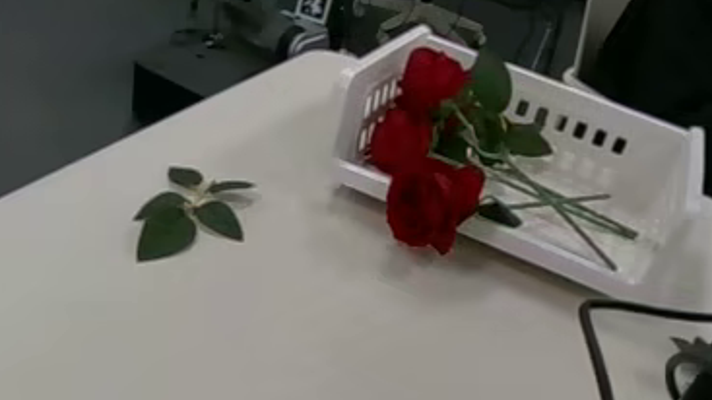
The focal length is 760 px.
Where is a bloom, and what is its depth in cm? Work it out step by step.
Location: (425, 80)
Opposite edges: (415, 114), (445, 55)
Size in pixels = sqrt((445 - 415)^2 + (114 - 55)^2) = 66 px
Real size ≈ 7.0 cm
Depth = focal length * real size / size in pixels = 760 * 7.0 / 66 = 80.6 cm
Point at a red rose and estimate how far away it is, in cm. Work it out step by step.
Location: (433, 200)
Opposite edges: (421, 246), (442, 161)
Size in pixels = sqrt((442 - 421)^2 + (246 - 161)^2) = 88 px
Real size ≈ 8.1 cm
Depth = focal length * real size / size in pixels = 760 * 8.1 / 88 = 70.0 cm
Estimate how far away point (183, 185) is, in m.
0.729
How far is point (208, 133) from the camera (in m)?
0.835
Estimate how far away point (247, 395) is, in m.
0.533
